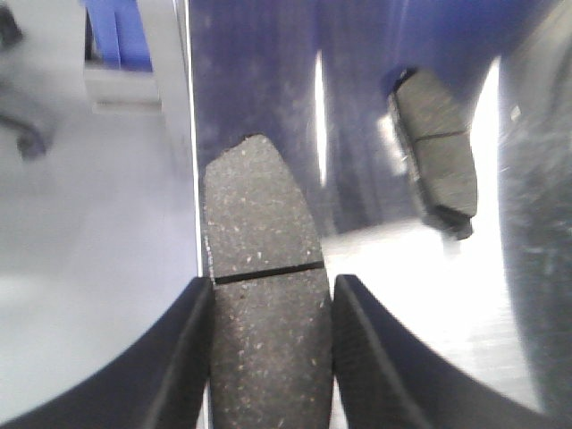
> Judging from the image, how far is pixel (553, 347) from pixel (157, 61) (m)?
I'd say 0.592 m.
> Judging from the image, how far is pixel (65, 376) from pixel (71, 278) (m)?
I'd say 0.207 m.
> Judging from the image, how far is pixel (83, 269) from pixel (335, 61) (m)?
I'd say 0.902 m.
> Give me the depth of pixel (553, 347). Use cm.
Pixel (553, 347) sits about 24.0 cm away.
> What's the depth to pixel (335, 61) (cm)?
Pixel (335, 61) sits about 29.4 cm away.
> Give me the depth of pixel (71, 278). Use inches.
Pixel (71, 278) sits about 39.5 in away.
